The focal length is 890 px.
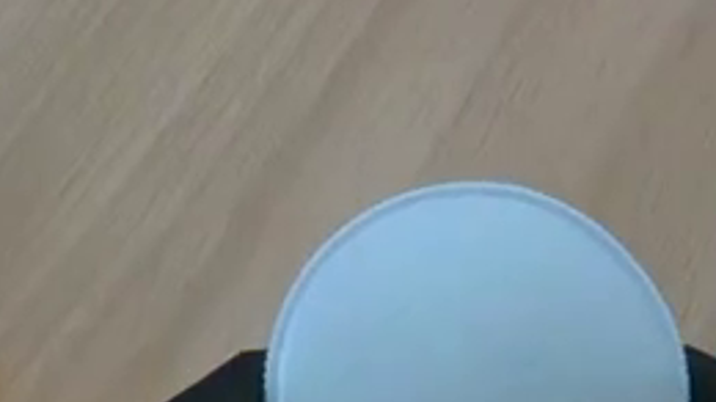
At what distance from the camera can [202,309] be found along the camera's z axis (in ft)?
0.578

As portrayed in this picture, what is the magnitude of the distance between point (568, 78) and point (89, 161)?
0.100 meters

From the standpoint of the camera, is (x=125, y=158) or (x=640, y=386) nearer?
(x=640, y=386)

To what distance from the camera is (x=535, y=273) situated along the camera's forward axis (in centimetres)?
9.9

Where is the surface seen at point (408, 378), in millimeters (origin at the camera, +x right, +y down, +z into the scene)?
(6, 19, 96)

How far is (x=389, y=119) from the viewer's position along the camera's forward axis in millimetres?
181

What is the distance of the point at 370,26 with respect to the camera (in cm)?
18.7

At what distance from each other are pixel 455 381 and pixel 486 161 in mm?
87

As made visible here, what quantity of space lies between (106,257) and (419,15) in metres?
0.081

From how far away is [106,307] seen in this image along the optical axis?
17.9 cm

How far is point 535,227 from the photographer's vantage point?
0.332 feet

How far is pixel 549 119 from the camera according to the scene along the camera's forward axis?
0.178 metres

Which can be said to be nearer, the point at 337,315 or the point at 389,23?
the point at 337,315

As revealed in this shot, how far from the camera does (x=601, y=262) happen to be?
9.9 cm

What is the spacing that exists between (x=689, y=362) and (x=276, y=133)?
105mm

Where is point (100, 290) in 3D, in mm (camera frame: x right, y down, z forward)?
(-52, 18, 180)

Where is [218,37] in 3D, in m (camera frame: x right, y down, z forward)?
(-0.029, -0.034, 0.190)

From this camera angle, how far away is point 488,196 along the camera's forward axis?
10.3cm

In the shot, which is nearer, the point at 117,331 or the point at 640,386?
the point at 640,386

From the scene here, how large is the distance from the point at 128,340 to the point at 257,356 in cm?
8.1
